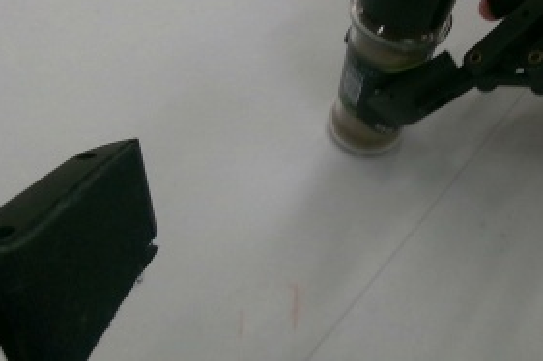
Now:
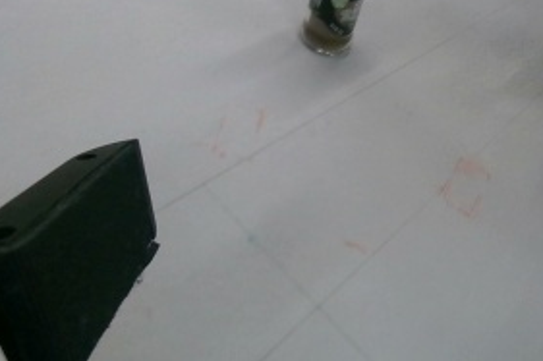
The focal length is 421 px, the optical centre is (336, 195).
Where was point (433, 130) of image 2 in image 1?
[541, 257]
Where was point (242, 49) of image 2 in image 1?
[250, 176]
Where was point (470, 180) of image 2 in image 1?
out of view
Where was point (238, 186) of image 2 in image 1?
out of view
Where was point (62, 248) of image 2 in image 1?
on the gripper
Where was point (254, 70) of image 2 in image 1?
[271, 211]
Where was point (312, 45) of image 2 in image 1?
[347, 149]
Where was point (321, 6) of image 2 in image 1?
[359, 105]
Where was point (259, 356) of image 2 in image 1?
out of view
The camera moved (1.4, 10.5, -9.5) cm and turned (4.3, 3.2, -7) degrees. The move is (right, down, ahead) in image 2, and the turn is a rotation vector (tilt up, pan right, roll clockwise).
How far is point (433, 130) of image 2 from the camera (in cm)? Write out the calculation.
In image 1: (541, 257)
Lens distortion: small
Without the rotation = (541, 257) rotated by (-4.3, -3.2, 7) degrees = (505, 311)
Disparity in y = 311 - 130 = 181 px
Pixels from centre = 311 - 195 = 116 px
Depth = (focal length * move down - pixels from centre * move ahead) / disparity = (421 * 10.5 - 116 * (-9.5)) / 181 = (4420.5 - (-1102)) / 181 = 5522.5 / 181 = 30.5 cm
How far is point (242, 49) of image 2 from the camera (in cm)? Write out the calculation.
In image 1: (250, 176)
Lens distortion: small
Without the rotation = (250, 176) rotated by (-4.3, -3.2, 7) degrees = (226, 196)
Disparity in y = 196 - 49 = 147 px
Pixels from centre = 196 - 195 = 1 px
Depth = (focal length * move down - pixels from centre * move ahead) / disparity = (421 * 10.5 - 1 * (-9.5)) / 147 = (4420.5 - (-9.5)) / 147 = 4430 / 147 = 30.1 cm
